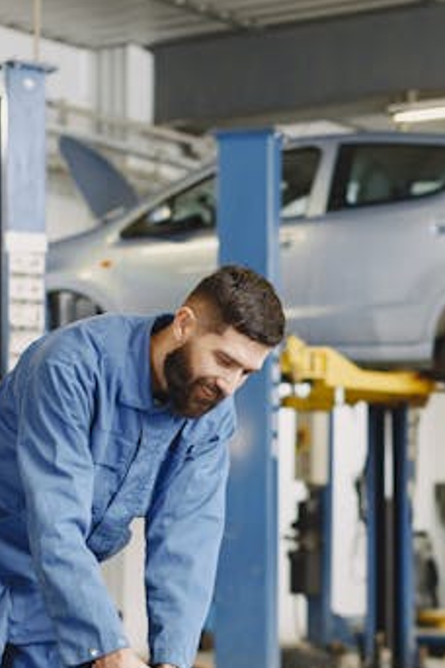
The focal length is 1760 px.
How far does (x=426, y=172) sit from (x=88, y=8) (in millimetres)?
3603

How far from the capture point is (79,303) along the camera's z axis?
10.5m

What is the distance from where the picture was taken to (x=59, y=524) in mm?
3174

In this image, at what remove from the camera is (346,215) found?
31.6 feet

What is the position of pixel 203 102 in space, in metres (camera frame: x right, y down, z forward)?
(-0.13, -1.62, 12.51)

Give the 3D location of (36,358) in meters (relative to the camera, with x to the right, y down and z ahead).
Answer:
(-0.35, 0.05, 3.37)

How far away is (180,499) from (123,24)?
30.8ft

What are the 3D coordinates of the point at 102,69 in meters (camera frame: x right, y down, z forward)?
(-0.87, -1.92, 13.05)

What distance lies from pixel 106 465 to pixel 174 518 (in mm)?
193

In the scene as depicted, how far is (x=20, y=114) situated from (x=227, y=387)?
163 inches

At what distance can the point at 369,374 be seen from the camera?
9.39 meters

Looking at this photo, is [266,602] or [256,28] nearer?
[266,602]

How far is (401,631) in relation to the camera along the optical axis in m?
10.8

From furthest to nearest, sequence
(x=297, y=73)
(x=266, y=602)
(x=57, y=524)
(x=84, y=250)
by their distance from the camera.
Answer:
(x=297, y=73)
(x=84, y=250)
(x=266, y=602)
(x=57, y=524)

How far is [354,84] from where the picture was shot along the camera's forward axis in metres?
11.7

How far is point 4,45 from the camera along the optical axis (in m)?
12.5

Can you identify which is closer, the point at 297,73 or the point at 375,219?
the point at 375,219

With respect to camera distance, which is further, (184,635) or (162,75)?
(162,75)

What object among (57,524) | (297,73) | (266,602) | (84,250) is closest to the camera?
(57,524)

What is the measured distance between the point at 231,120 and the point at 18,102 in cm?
527

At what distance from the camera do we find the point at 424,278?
9399mm

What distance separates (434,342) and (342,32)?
3.16 meters

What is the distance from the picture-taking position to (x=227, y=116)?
40.8ft
